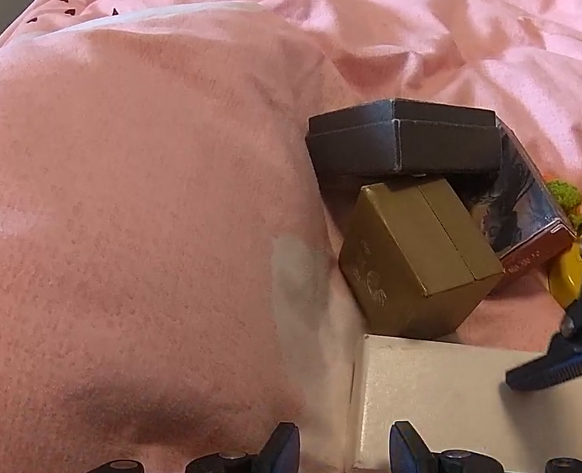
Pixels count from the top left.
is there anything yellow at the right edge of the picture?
yes, there is
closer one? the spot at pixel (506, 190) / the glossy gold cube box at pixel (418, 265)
the glossy gold cube box at pixel (418, 265)
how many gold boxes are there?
just one
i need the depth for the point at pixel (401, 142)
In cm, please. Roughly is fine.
20 cm
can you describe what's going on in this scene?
a few boxes are piled up on soft pink fabric, including a dark one, a gold one and a pale cream one. something yellow and green peeks in at the right edge. black gripper parts show along the bottom and right side.
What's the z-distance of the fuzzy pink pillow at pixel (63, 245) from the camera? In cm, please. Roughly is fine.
12 cm
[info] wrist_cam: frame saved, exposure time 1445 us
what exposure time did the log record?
1445 us
